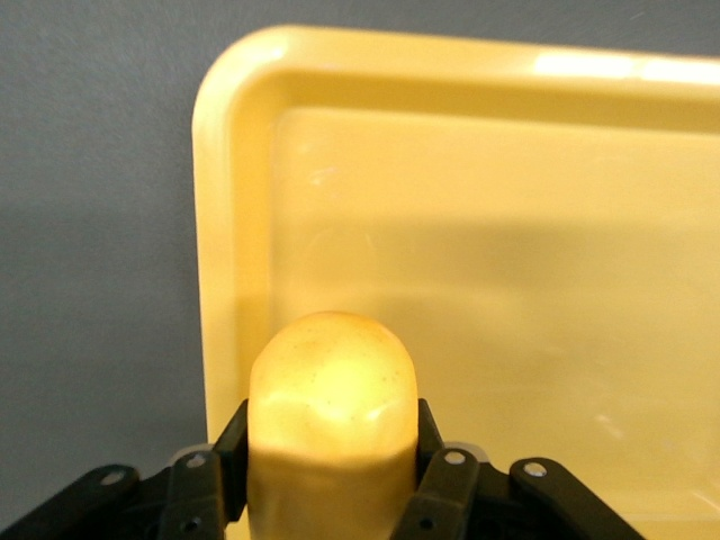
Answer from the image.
Q: Is the tray floor near (505,248) at less than 0.4 metres from the camera? Return a boolean.
A: True
Q: So is the surface at (218,428) further from the camera than 0.08 metres, would you say? Return a boolean.
A: True
Q: Compute the norm of the vector from the surface at (219,506) to the surface at (594,116). A rough figure will do.
A: About 0.20 metres.
